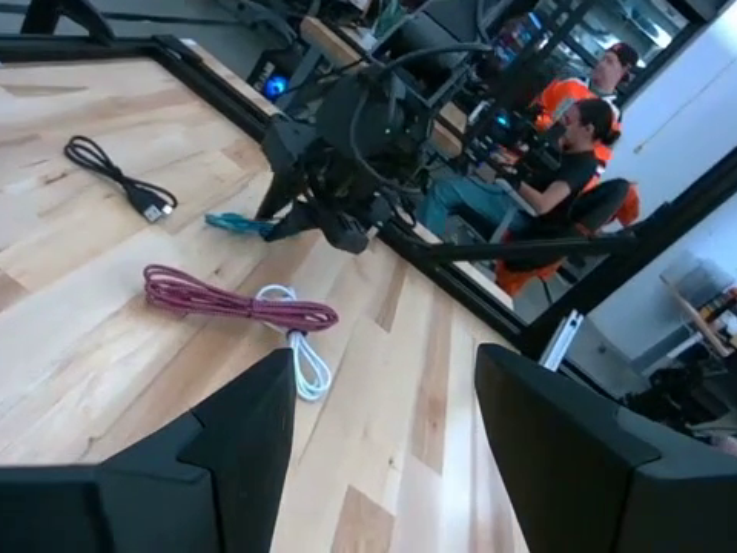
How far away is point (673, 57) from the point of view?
12.247 feet

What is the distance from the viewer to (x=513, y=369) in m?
0.09

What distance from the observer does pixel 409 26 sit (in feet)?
1.47

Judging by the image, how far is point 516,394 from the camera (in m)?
0.09

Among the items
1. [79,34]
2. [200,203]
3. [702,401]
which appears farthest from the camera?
[702,401]

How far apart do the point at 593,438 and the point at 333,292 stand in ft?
1.66

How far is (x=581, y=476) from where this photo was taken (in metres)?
0.07

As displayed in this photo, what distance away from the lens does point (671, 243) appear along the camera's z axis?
693 millimetres

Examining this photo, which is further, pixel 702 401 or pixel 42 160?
pixel 702 401

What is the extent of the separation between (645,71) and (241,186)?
413.3 centimetres

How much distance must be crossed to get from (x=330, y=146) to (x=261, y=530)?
412mm

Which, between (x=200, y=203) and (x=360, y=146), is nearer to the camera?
(x=360, y=146)

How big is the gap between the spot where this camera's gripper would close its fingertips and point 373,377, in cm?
40.2

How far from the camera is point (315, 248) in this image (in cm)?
61.4

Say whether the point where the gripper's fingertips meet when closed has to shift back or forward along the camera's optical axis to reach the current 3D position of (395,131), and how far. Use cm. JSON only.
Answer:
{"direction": "forward", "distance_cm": 31.6}

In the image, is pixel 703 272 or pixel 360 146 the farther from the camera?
pixel 703 272

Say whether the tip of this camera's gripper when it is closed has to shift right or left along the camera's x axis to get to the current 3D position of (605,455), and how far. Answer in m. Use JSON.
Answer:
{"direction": "right", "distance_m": 0.026}

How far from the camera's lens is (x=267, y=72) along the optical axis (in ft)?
8.35

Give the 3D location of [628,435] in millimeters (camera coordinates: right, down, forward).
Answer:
(34, 21, 67)

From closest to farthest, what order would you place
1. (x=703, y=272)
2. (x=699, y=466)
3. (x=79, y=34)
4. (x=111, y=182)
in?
(x=699, y=466) → (x=111, y=182) → (x=79, y=34) → (x=703, y=272)

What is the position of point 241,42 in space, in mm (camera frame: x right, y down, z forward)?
(-990, -1821, 3816)

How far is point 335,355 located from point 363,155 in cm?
19.2

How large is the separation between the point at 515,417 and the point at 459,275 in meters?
0.75

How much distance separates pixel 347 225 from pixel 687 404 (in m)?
0.65

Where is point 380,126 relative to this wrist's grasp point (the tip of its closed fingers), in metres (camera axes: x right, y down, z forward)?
(0.005, -0.143, 0.301)

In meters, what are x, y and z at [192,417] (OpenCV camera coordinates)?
(-0.025, 0.020, 0.070)

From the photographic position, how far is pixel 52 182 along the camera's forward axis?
402 mm
